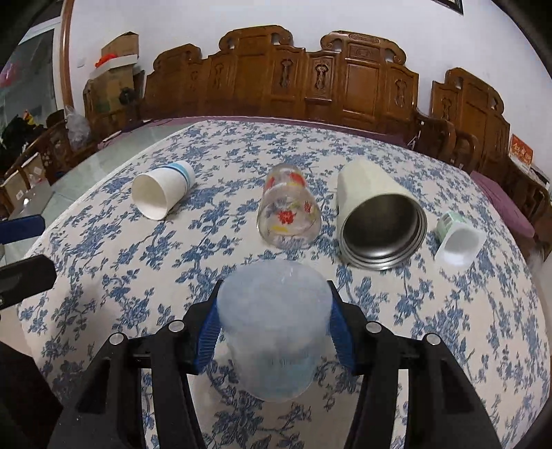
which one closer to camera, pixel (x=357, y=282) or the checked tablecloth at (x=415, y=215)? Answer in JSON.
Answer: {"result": null}
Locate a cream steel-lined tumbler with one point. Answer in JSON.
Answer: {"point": [376, 221]}
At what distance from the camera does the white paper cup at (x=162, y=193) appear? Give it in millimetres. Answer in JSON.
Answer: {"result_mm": 241}
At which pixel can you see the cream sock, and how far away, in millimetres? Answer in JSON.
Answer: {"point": null, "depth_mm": null}
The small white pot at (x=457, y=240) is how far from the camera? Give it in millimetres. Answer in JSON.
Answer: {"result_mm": 194}
